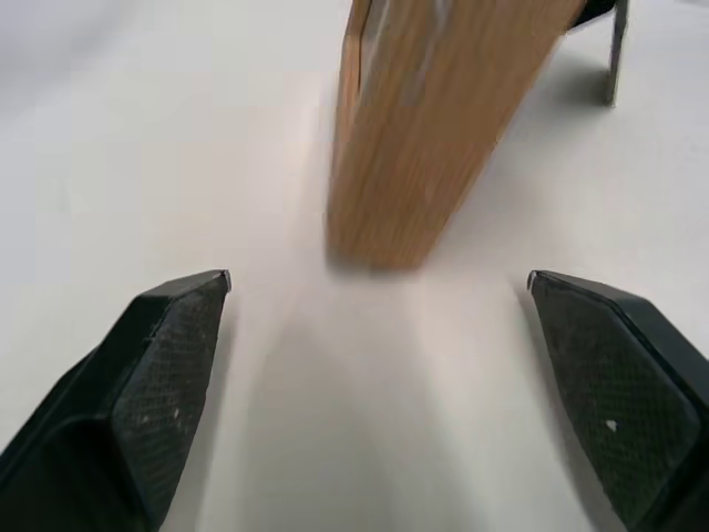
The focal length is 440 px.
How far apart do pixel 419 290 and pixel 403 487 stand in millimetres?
45

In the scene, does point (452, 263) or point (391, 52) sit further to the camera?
point (452, 263)

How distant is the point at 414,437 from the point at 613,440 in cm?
3.5

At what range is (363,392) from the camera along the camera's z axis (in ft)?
0.311

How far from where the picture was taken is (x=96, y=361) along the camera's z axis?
0.062 meters

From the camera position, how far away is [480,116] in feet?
0.253

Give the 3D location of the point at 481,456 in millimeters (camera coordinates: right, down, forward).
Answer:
(26, 38, 86)

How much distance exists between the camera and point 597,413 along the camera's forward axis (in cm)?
7.4

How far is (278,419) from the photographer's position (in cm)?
9.1

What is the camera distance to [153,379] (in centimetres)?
6.4

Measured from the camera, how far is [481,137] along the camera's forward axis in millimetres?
80

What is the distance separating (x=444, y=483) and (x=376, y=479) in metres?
0.013

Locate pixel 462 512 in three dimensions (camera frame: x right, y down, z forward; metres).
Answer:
(0.021, 0.046, 0.080)

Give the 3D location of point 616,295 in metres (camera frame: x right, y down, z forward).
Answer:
(0.046, 0.005, 0.074)

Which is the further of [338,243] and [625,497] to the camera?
[338,243]

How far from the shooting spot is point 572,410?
7.9 centimetres

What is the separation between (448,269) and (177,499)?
79mm

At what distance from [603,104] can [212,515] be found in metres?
0.169

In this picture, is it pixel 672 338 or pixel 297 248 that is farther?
pixel 297 248

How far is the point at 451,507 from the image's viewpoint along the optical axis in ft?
0.264

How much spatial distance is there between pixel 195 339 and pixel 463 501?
5.8 centimetres
